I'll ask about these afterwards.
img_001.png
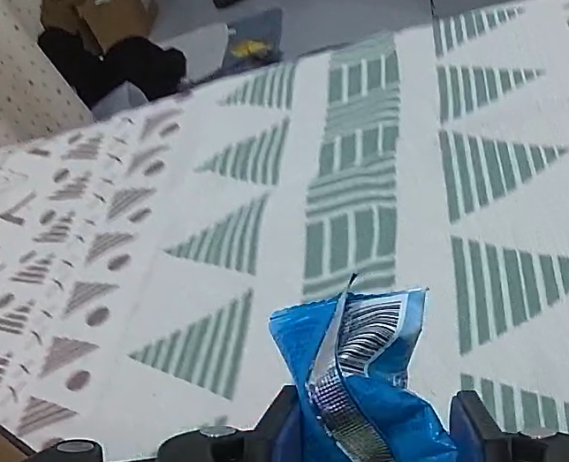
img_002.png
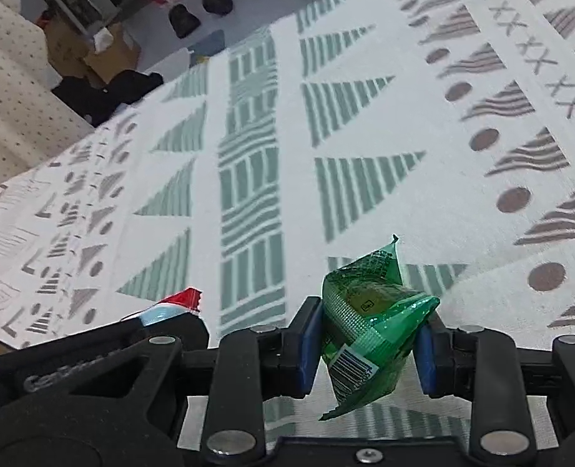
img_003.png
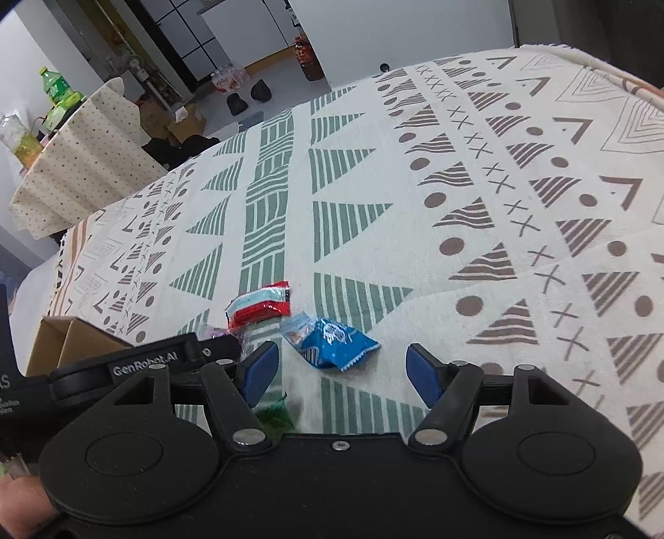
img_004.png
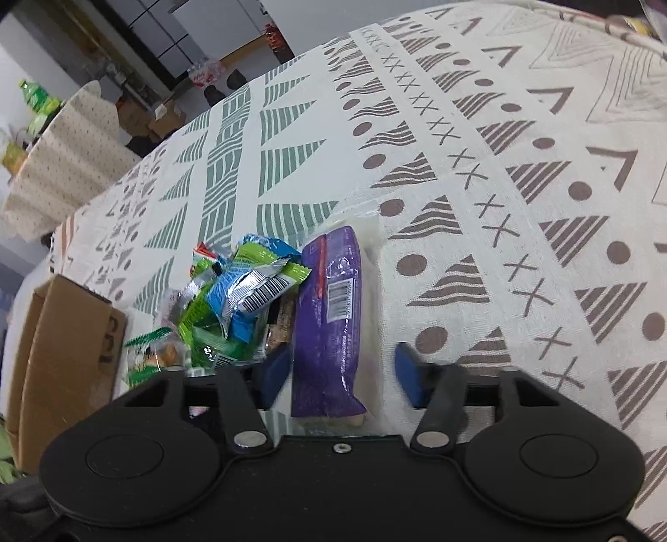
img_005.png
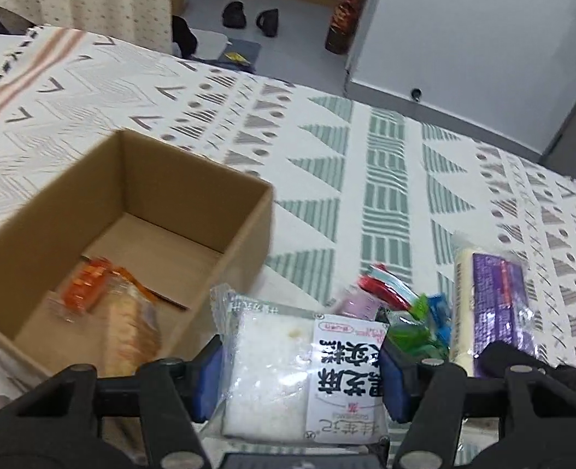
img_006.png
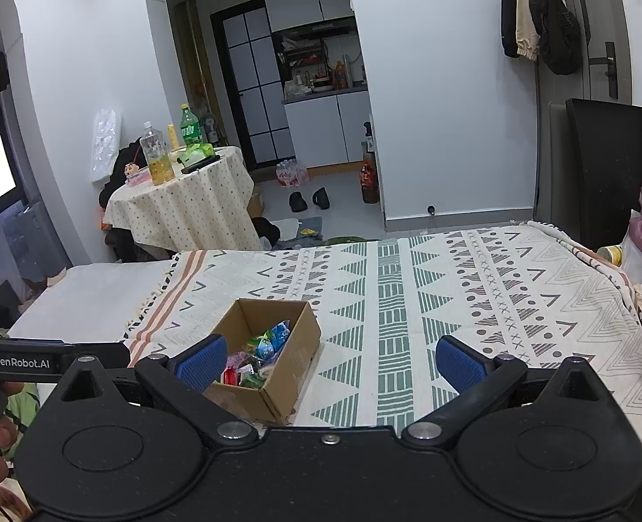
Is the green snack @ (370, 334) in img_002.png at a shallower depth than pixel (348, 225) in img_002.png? yes
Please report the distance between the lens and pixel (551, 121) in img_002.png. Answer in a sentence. The camera is 8.9 in from pixel (551, 121) in img_002.png.
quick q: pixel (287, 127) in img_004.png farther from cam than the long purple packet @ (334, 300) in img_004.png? yes
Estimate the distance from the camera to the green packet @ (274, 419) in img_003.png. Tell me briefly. 6.6 in from the camera.
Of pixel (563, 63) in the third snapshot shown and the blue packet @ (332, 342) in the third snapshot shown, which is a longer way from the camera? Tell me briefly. Pixel (563, 63) in the third snapshot shown, by depth.
